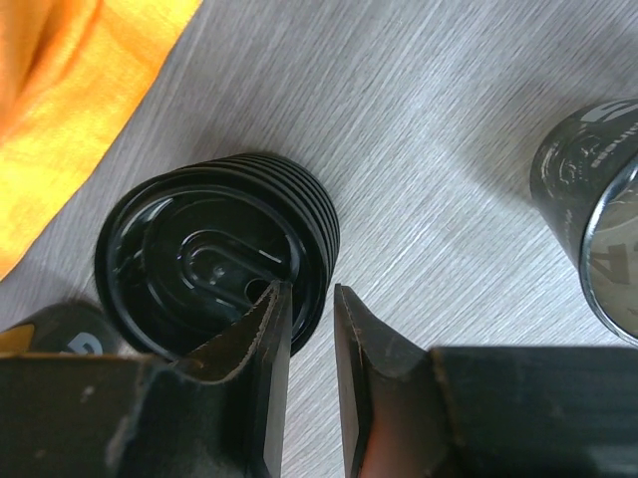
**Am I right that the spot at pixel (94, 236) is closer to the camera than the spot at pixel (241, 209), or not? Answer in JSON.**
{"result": false}

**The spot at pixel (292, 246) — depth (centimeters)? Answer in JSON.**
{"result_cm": 14.6}

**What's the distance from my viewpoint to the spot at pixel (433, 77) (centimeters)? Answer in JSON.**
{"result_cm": 19.2}

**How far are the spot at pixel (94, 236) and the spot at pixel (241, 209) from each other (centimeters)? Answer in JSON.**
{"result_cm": 16.7}

